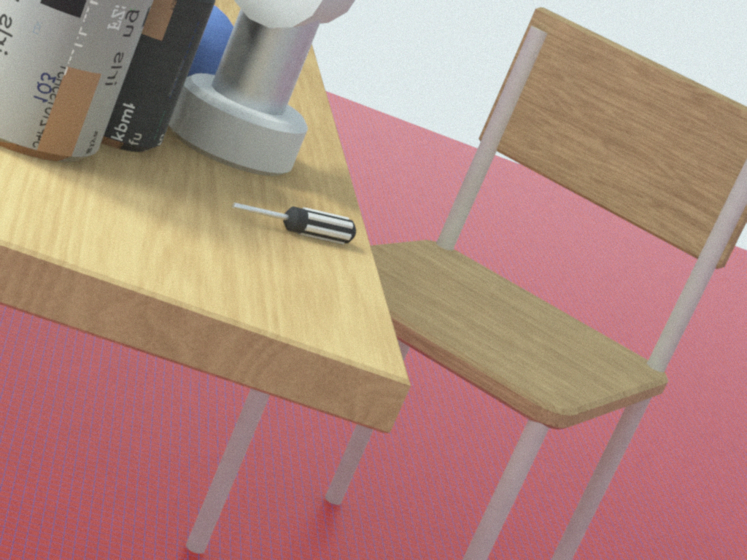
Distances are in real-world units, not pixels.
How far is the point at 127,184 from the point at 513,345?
55.60 inches

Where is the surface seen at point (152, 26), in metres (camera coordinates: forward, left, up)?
(0.948, 0.122, 0.141)

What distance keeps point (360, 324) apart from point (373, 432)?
223.6 cm

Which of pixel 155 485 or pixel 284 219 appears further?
pixel 155 485

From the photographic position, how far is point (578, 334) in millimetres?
2465

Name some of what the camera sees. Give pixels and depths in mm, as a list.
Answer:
- screwdriver (311, 223): 956 mm

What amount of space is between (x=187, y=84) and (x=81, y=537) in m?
1.387

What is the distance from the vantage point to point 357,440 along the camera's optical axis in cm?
270.3

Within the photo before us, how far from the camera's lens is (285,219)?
0.954 metres

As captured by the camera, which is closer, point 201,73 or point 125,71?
point 125,71

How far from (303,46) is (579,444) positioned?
2.512 m

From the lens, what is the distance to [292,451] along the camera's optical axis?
286.1 cm

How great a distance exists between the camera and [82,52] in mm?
880

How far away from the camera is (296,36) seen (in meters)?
1.030

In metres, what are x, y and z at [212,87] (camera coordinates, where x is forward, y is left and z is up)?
(1.052, 0.099, 0.119)

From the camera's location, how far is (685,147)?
7.936ft

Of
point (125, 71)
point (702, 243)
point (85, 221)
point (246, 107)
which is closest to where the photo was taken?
point (85, 221)

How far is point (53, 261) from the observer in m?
0.775
